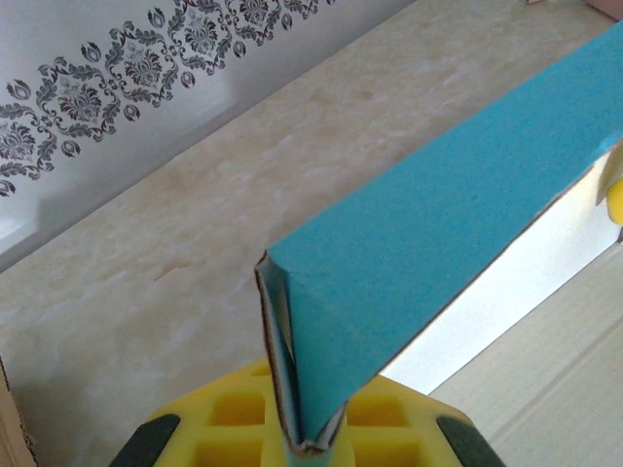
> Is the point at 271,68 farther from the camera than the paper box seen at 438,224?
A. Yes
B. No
A
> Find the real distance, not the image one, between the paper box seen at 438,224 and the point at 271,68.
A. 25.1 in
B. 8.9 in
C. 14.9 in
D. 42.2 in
C
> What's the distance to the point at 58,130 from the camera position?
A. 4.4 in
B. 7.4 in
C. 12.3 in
C
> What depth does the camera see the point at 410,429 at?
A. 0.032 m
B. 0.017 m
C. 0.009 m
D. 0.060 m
D
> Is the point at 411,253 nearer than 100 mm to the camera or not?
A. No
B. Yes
B
